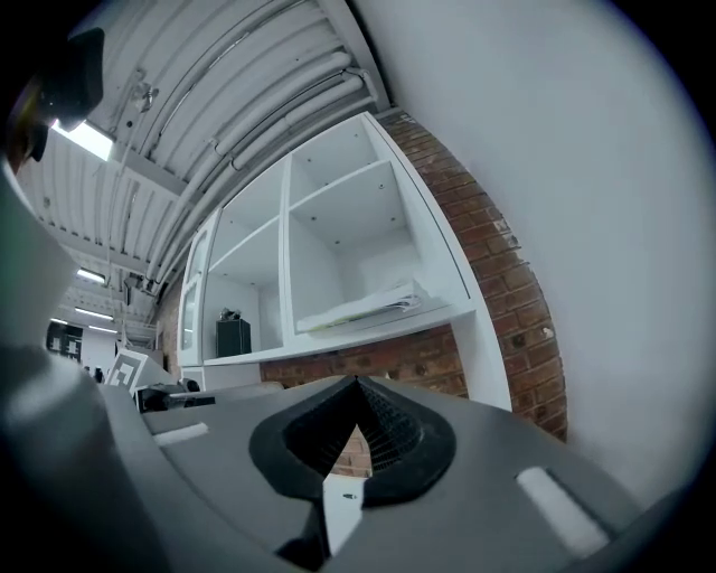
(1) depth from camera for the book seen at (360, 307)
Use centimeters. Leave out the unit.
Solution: 20.8
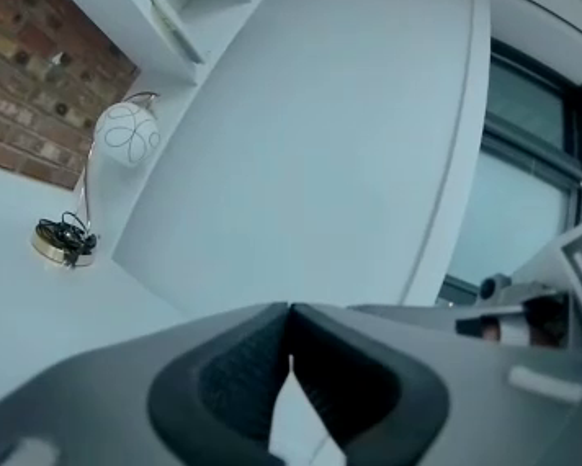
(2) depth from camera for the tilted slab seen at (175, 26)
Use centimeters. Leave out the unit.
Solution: 36.4
